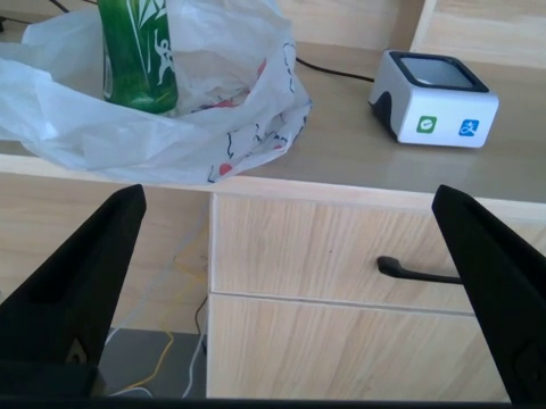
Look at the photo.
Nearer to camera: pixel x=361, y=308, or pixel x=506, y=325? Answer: pixel x=506, y=325
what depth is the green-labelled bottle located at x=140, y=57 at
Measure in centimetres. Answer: 31.8
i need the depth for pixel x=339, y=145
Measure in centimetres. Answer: 36.0
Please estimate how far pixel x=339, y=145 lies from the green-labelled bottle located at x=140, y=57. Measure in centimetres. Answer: 19.8
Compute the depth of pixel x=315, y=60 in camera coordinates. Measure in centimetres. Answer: 56.2
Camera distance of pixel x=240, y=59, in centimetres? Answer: 45.1
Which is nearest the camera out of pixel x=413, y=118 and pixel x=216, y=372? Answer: pixel x=413, y=118
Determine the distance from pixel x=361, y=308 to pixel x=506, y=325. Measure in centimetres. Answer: 34.5
